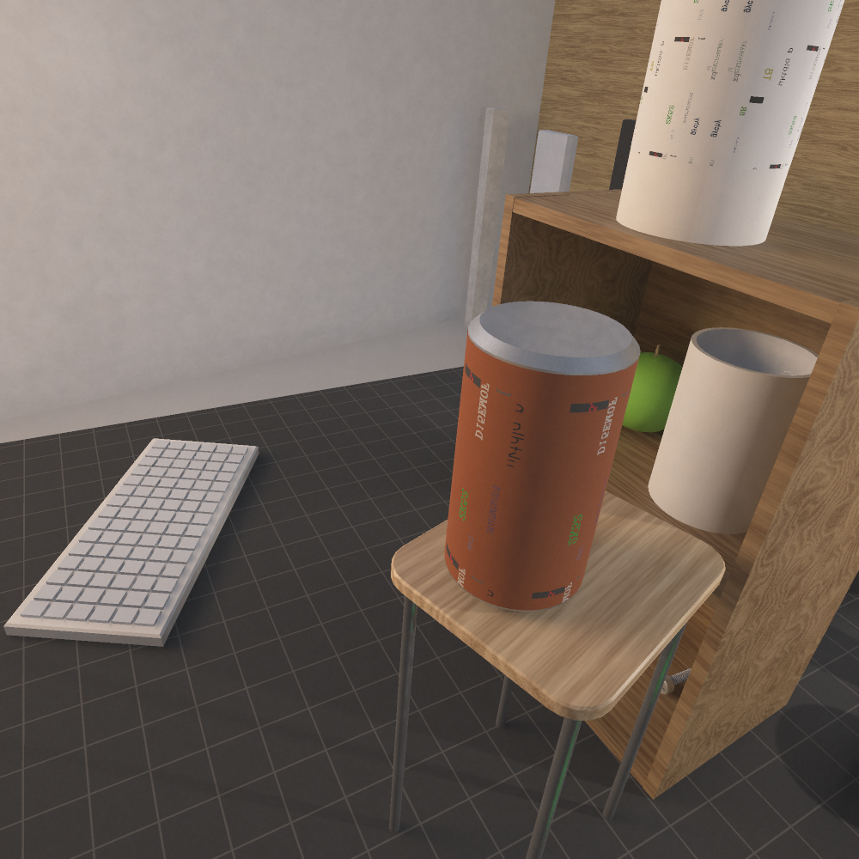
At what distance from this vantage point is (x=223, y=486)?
70.3 cm

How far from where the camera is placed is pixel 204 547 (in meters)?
0.62

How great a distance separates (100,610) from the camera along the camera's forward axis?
1.773 ft

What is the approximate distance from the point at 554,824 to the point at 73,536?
0.52 m

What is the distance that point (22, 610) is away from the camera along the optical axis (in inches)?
21.21

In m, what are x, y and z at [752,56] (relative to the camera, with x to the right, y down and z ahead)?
(0.157, -0.182, 0.311)

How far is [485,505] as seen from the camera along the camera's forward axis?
256 millimetres

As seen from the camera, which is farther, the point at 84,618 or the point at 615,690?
the point at 84,618

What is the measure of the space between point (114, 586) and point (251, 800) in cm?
23.6

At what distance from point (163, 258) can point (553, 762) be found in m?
2.84

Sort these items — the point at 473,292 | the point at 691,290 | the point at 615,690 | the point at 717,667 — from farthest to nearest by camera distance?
the point at 473,292 > the point at 691,290 > the point at 717,667 > the point at 615,690

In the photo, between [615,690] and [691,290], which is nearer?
[615,690]

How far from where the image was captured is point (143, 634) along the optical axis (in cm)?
52.6

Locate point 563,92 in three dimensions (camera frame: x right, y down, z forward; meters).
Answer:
(0.734, -1.852, 3.507)

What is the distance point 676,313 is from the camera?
536mm

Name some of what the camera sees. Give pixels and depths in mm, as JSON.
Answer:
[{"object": "keyboard", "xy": [139, 548], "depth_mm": 609}, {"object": "can", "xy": [534, 449], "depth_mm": 235}]

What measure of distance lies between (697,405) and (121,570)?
0.51 meters

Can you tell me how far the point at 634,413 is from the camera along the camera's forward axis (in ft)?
1.64
